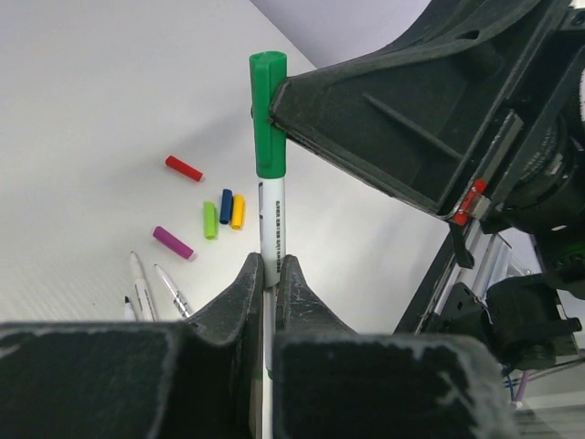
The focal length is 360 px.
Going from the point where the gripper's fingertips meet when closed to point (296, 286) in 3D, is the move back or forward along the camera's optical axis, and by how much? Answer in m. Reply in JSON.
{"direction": "back", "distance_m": 0.042}

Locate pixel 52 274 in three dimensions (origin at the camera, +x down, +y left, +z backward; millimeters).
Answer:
(44, 197, -292)

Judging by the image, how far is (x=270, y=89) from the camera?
0.115 m

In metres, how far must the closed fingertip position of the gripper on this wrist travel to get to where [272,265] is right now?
0.018

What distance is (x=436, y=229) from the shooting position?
1.928 feet

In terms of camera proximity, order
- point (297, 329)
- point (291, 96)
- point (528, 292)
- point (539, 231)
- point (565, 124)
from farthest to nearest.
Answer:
point (528, 292), point (539, 231), point (565, 124), point (291, 96), point (297, 329)

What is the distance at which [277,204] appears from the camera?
0.131 meters

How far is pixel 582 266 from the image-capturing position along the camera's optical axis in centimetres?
21.8

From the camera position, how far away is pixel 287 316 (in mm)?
85

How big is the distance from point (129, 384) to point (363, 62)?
0.121 m

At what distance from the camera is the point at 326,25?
64.1 centimetres

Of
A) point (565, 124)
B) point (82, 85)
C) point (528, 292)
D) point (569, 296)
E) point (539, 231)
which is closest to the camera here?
point (565, 124)

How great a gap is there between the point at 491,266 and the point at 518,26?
54.7 cm

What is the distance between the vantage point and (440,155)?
5.59 inches

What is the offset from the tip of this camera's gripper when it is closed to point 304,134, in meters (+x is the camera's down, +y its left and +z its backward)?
(-0.048, -0.003, 0.028)

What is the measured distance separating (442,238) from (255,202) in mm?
331

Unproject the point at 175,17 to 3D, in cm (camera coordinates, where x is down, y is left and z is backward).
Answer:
(-31.0, 17.5, -53.8)

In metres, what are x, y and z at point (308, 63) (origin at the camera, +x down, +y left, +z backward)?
(-0.291, -0.031, -0.656)

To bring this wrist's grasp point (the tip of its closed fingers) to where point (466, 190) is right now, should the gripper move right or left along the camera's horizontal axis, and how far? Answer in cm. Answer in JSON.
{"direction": "right", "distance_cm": 6.8}

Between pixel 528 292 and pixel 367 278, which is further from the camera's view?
pixel 367 278

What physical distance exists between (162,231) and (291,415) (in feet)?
1.112

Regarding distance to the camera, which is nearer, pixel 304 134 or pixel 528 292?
pixel 304 134

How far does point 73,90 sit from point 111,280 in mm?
227

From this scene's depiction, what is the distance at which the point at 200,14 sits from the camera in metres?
0.573

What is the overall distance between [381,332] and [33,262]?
0.372 m

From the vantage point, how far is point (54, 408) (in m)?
0.030

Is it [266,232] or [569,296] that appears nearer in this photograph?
[266,232]
